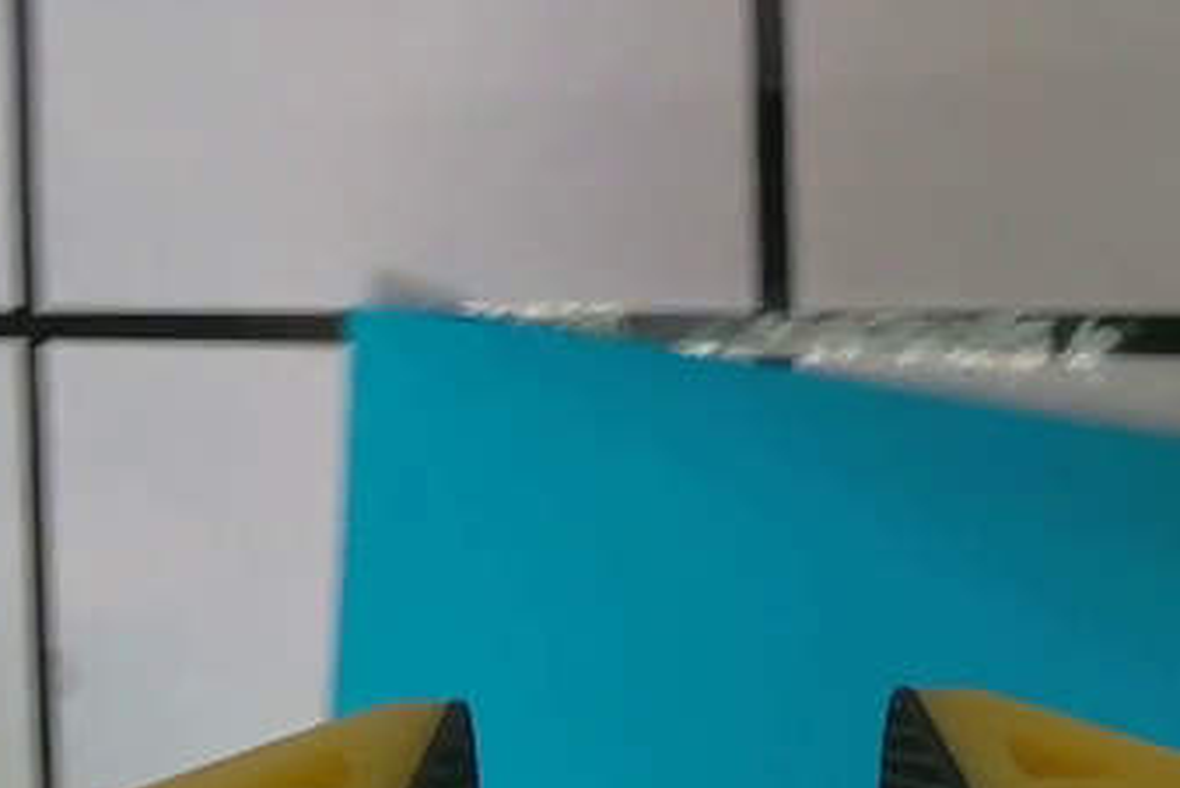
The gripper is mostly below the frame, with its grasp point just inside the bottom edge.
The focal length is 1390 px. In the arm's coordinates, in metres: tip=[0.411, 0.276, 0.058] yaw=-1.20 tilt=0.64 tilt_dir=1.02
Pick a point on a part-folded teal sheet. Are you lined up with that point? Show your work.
Part-folded teal sheet: pixel (670, 565)
Where the gripper would land, going straight down: (864, 623)
Error right in the image ≈ -0.021 m
Error up in the image ≈ 0.005 m
Image right, in the arm's axes = (cos(yaw), sin(yaw)) = (cos(-1.20), sin(-1.20)) = (0.362, -0.932)
Image up, in the arm's axes = (-sin(yaw), cos(yaw)) = (0.932, 0.362)
Move = error right · image right + error up · image up = -0.021 · (0.362, -0.932) + 0.005 · (0.932, 0.362) = (-0.003, 0.021) m
Goal = tip + move = (0.411, 0.276) + (-0.003, 0.021) = (0.408, 0.297) m
Length of the move = √((-0.003)² + 0.021²) = 0.021 m
Lined up (within 0.02 m)? 0.021 ≥ 0.02, so no
